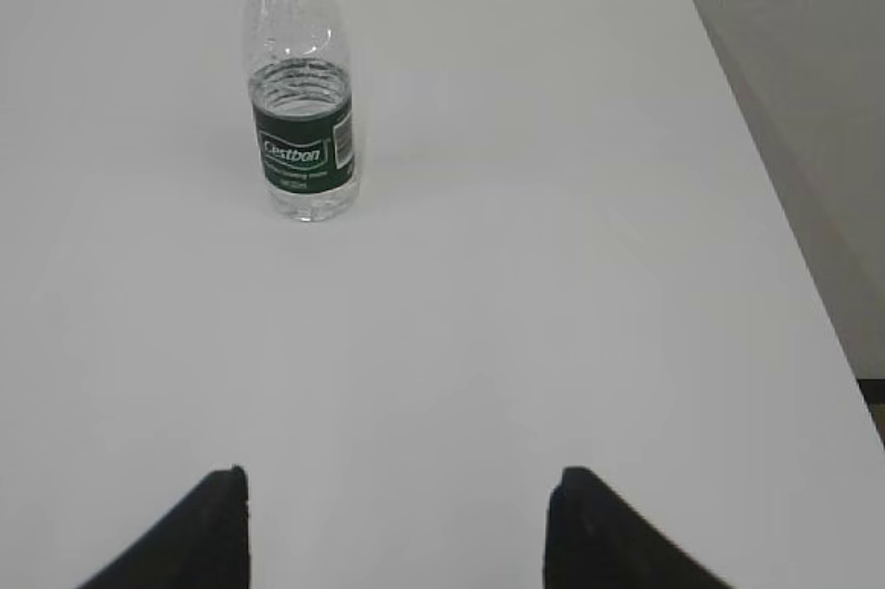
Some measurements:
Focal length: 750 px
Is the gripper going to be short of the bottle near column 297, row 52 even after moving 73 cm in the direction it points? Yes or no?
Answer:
No.
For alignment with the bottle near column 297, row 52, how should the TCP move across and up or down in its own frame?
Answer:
Left 4.5 cm, then up 4.6 cm.
